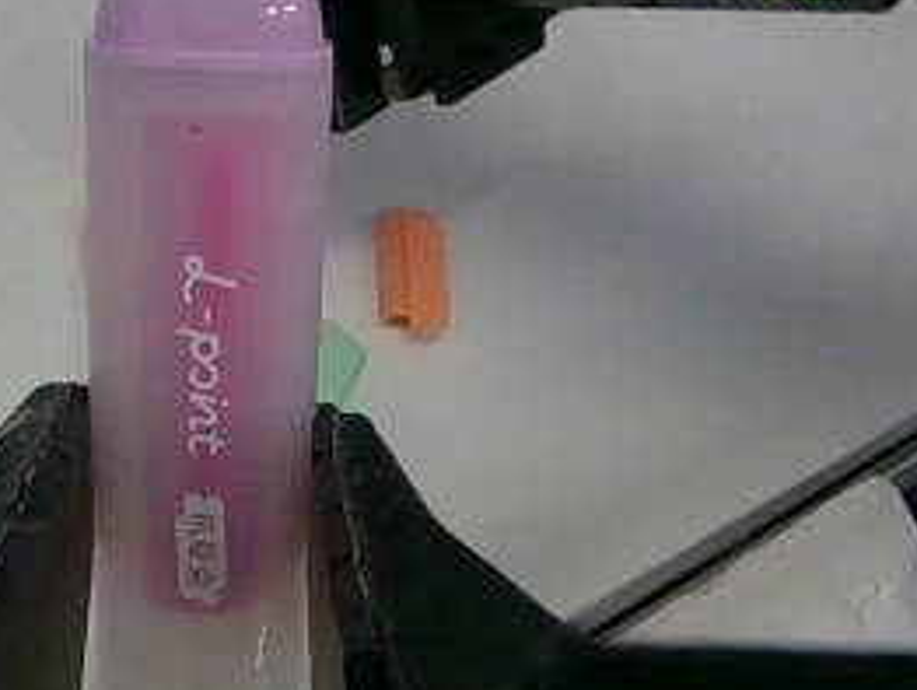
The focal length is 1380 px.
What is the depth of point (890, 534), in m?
0.519
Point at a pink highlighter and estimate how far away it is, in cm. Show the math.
Pixel: (208, 54)
Endpoints: (89, 241), (323, 241)
Size in pixels = 323 - 89 = 234 px
True size ≈ 2.2 cm
Depth = focal length * true size / size in pixels = 1380 * 2.2 / 234 = 13.0 cm
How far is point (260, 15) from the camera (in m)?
0.121
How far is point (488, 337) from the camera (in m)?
0.487
